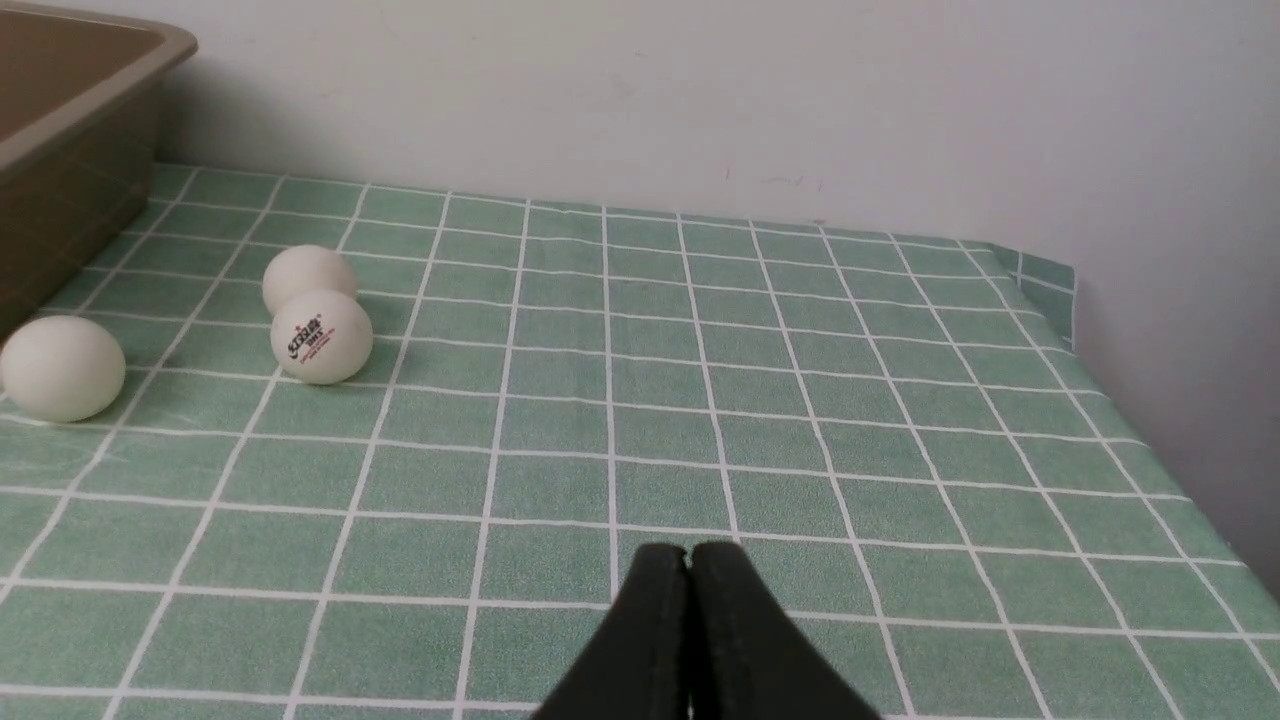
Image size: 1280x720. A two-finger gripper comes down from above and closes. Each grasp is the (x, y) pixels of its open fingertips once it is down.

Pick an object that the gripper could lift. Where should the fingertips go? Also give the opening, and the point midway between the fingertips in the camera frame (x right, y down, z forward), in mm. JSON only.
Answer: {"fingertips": [[223, 378], [421, 348]], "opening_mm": 79, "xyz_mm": [-140, -6, 383]}

